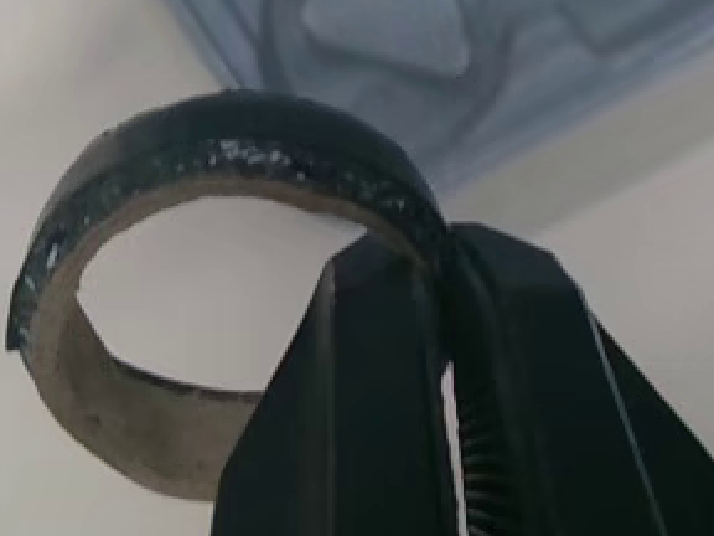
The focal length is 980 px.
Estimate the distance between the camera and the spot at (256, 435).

7.1 cm

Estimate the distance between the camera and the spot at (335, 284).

8.0 cm

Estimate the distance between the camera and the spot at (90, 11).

17.9 cm

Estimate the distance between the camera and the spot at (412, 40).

16.7 cm

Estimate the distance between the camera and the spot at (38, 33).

18.1 cm

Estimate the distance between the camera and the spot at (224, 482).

6.9 cm

